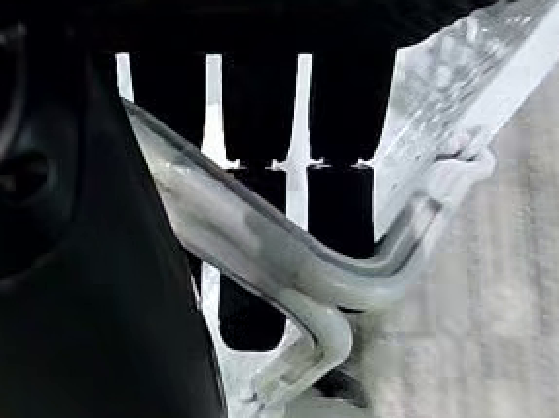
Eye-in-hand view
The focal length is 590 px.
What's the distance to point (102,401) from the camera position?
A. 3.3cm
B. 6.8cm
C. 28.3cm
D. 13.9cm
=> B.
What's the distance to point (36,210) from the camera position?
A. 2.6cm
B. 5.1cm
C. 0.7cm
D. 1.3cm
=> B.
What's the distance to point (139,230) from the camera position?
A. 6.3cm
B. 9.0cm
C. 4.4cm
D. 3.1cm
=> A.
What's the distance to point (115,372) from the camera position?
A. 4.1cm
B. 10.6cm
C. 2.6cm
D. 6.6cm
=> D.
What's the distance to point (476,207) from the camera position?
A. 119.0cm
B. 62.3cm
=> B.
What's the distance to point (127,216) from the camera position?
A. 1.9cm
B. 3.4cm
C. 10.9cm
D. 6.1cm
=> D.
